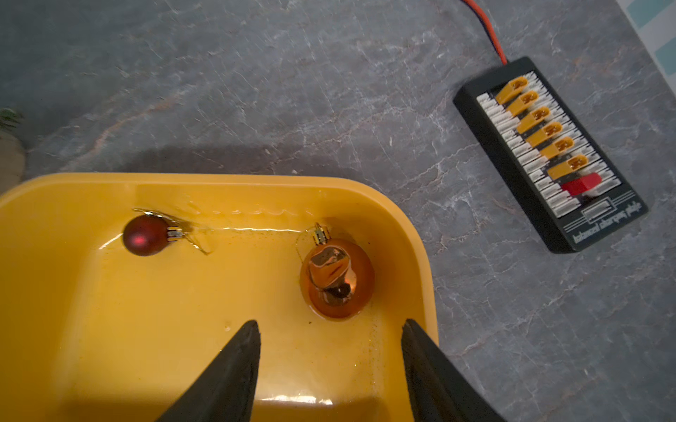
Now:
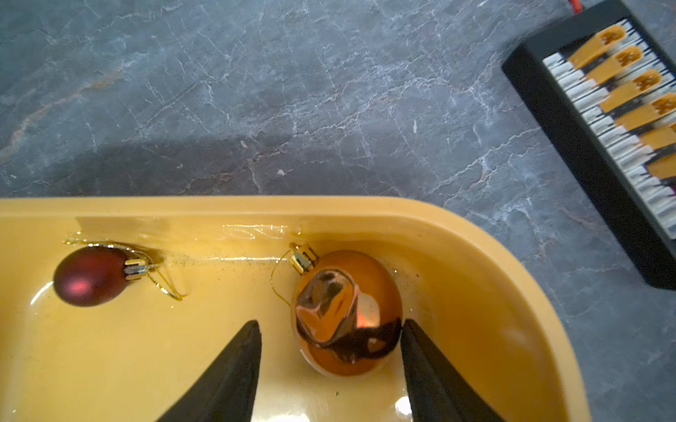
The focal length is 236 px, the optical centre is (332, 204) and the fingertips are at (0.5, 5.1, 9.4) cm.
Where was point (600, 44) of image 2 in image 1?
[511, 89]
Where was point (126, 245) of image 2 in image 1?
[169, 216]
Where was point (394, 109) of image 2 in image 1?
[376, 129]
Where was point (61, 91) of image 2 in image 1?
[132, 111]
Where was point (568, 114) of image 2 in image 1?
[493, 134]
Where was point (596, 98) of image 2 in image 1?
[512, 124]
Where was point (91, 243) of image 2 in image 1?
[146, 211]
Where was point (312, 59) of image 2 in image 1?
[318, 92]
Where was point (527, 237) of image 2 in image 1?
[468, 219]
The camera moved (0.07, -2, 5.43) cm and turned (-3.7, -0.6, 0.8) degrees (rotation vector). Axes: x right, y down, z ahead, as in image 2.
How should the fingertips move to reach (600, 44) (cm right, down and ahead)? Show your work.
In image 1: (511, 89)
Lens distortion: small
With the camera's turn undone = (511, 89) rotated by (3.7, 0.6, -0.8) degrees = (520, 66)
Disparity in x = 520 - 600 = -80 px
Pixels from centre = 520 - 332 = 188 px
Depth = (focal length · move right - pixels from centre · move ahead) / disparity = (236 · 0.07 - 188 · 5.43) / (-80) = (16.52 - 1020.84) / (-80) = -1004.32 / (-80) = 12.6 cm
Right of the camera ≈ 14.3 cm
Down from the camera ≈ -8.0 cm
Offset = (right, down, depth) - fingertips = (14.3, -8.0, 12.6) - (0.5, 5.1, 9.4) = (13.8, -13.1, 3.2) cm
Between the fingers? no
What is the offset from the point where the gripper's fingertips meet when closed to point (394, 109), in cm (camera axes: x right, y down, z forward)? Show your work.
In image 1: (376, 129)
Lens distortion: small
With the camera's turn undone = (376, 129) rotated by (3.7, 0.6, -0.8) degrees = (378, 111)
Disparity in x = 378 - 394 = -16 px
Pixels from centre = 378 - 332 = 46 px
Depth = (focal length · move right - pixels from centre · move ahead) / disparity = (236 · 0.07 - 46 · 5.43) / (-16) = (16.52 - 249.78) / (-16) = -233.26 / (-16) = 14.6 cm
Right of the camera ≈ 3.8 cm
Down from the camera ≈ -5.5 cm
Offset = (right, down, depth) - fingertips = (3.8, -5.5, 14.6) - (0.5, 5.1, 9.4) = (3.3, -10.6, 5.2) cm
Between the fingers? no
